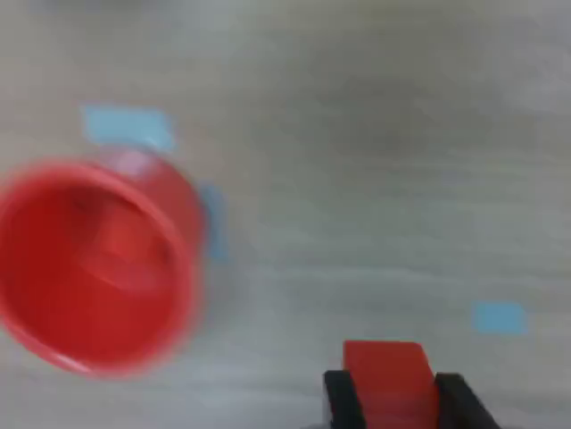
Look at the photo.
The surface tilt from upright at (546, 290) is 90 deg.
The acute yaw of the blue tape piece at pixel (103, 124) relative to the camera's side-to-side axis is 6 deg.
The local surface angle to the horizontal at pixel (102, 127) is 0 deg.
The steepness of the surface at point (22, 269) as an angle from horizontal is 85 deg.
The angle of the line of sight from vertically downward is 19 deg.
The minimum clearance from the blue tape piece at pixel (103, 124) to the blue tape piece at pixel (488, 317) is 7.3 inches.
